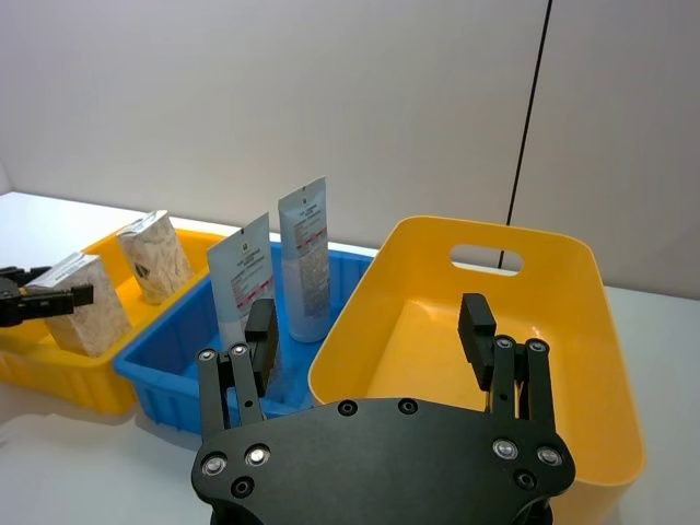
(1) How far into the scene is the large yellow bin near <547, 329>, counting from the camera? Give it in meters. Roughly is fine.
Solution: 0.43 m.
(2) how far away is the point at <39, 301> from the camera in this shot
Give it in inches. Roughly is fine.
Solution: 13 in.
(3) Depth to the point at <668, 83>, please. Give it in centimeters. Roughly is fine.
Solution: 44 cm.
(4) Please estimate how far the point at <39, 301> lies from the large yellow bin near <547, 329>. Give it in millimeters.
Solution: 460 mm.
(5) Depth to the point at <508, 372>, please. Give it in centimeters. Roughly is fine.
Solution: 14 cm.
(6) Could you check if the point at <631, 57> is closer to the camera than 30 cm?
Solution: No.
